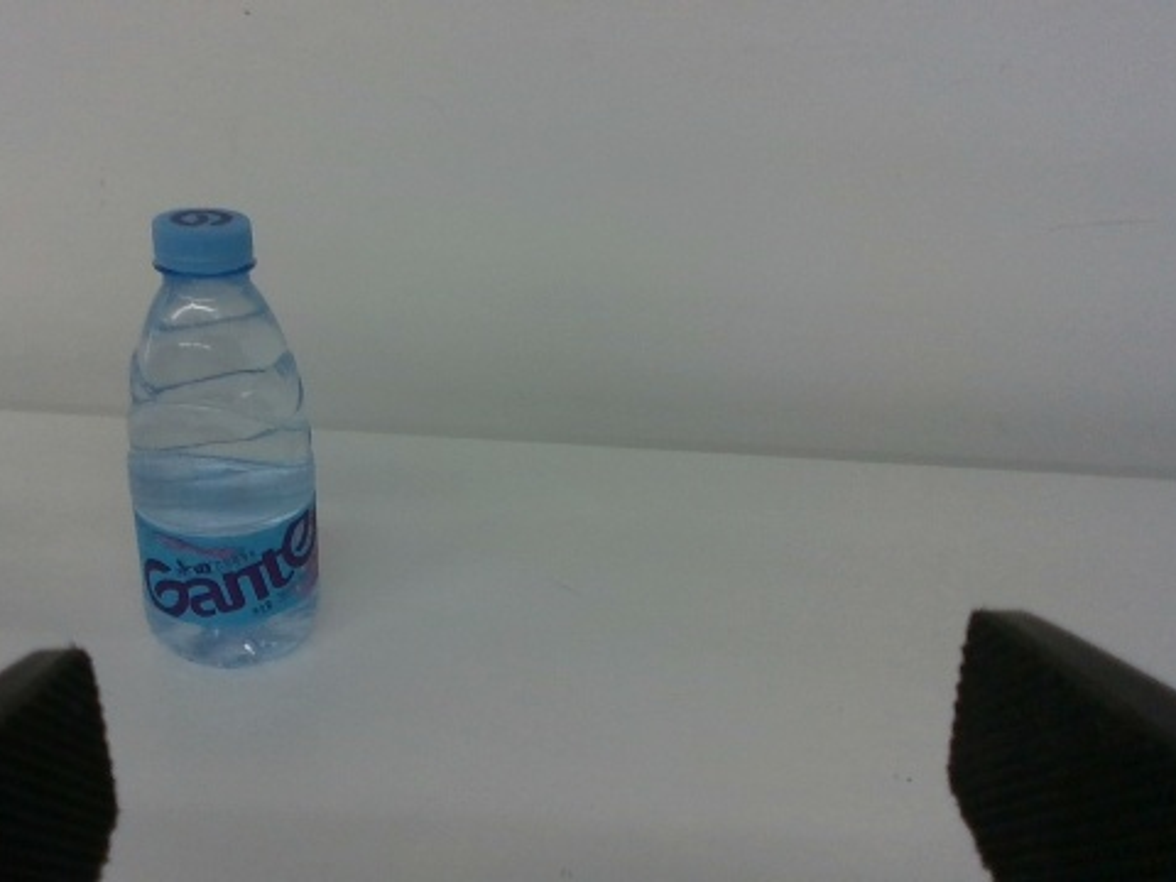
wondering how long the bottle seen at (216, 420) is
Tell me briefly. I'd put the bottle seen at (216, 420) at 17.0 centimeters.
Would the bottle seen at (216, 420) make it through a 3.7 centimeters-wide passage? nope
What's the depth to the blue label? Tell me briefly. 40.7 centimeters or so.
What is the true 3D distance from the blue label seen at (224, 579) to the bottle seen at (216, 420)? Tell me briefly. Around 6.1 centimeters, point to point.
